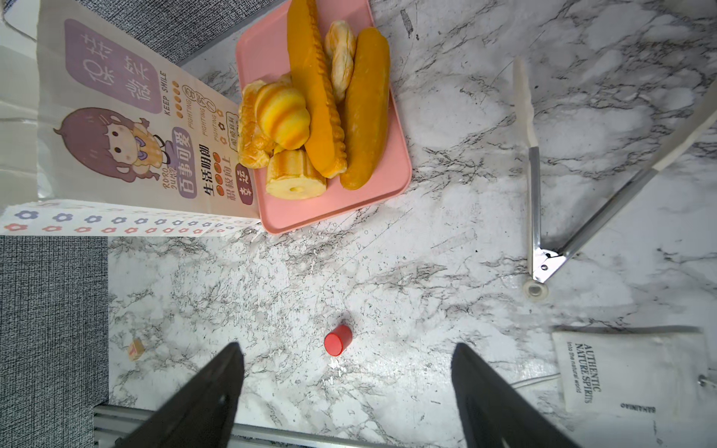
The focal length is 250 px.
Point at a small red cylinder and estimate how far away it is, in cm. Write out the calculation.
Position in the image: (340, 338)
Endpoints: (327, 351), (349, 328)
Span in pixels = √((349 − 327)² + (351 − 328)²) = 32 px
True span ≈ 4.2 cm
Distance from the camera = focal length × true span ÷ span in pixels = 250 × 4.2 ÷ 32 = 32.8 cm
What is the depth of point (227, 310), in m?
0.471
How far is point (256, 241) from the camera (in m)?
0.458
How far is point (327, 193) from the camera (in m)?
0.404
